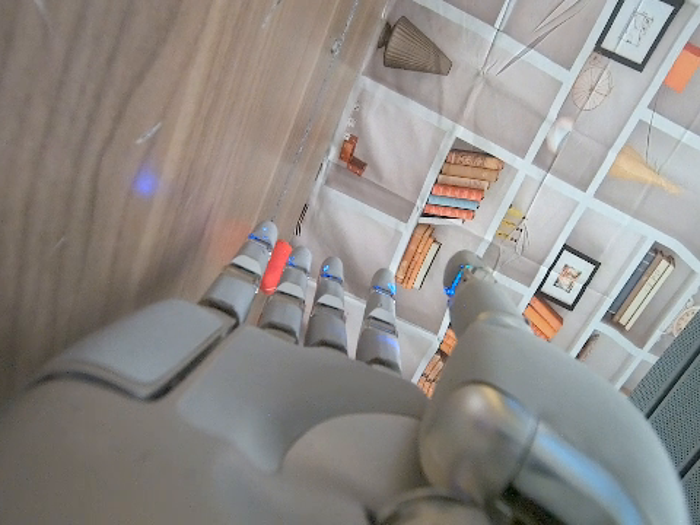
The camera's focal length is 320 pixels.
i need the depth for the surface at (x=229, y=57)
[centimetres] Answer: Roughly 15.0 centimetres from the viewpoint.
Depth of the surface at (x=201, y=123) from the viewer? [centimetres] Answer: Estimated at 14.9 centimetres.
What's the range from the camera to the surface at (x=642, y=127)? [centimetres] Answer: It's about 61.0 centimetres away.
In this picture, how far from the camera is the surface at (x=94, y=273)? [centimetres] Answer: Approximately 11.9 centimetres.
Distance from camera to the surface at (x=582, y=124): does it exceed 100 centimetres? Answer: no
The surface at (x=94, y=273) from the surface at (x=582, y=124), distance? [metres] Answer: Close to 0.758 metres.
